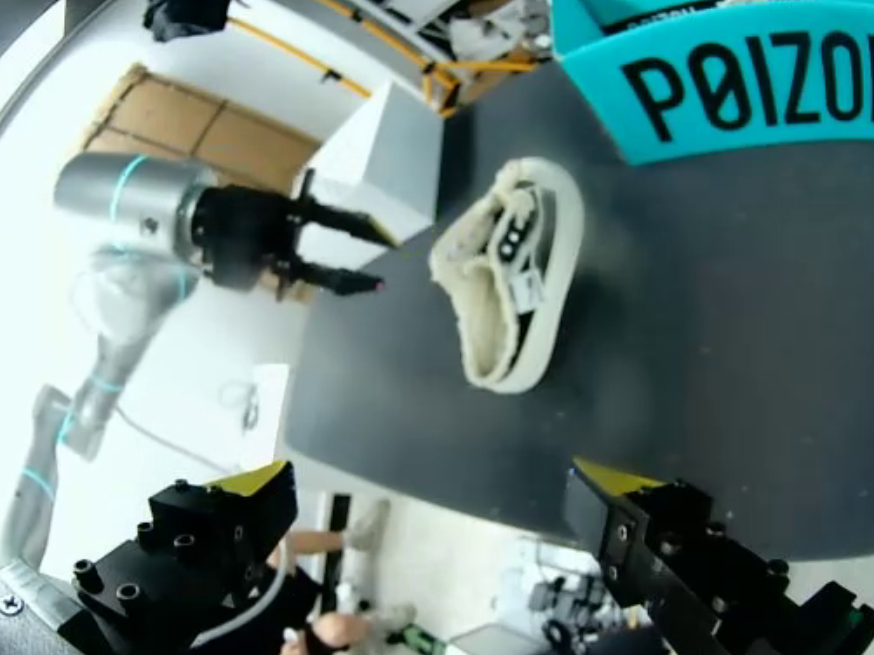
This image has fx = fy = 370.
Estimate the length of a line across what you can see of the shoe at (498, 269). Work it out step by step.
Real size ≈ 14.4 cm
Edges: (430, 251), (567, 289)
Apparent size = √((567 - 430)² + (289 - 251)²) = 142 px
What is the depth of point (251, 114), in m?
1.391
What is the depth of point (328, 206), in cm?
31.2
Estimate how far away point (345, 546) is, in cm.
143.0
